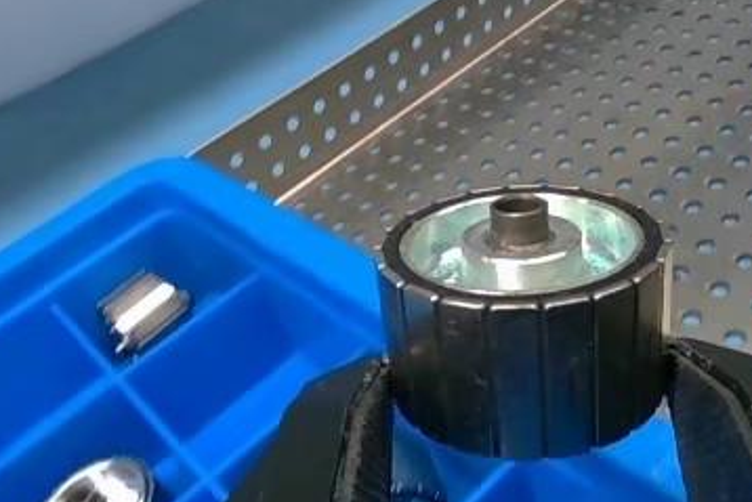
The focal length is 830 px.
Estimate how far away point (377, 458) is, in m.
0.09
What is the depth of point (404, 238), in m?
0.10
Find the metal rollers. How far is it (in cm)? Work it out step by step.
Pixel: (519, 309)
Edges: (387, 322), (664, 322)
Span in pixels = 664 − 387 = 277 px
Physical span ≈ 3.2 cm
Depth = focal length × physical span / span in pixels = 830 × 3.2 / 277 = 9.6 cm
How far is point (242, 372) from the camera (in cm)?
25.5
